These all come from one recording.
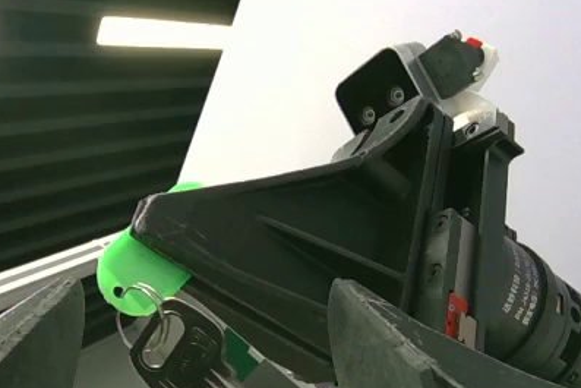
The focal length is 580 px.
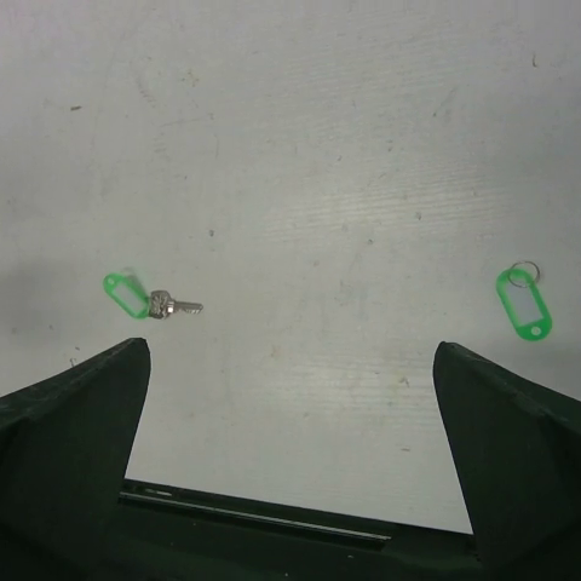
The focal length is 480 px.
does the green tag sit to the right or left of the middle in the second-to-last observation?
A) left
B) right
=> A
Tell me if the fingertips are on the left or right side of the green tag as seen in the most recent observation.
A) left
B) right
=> A
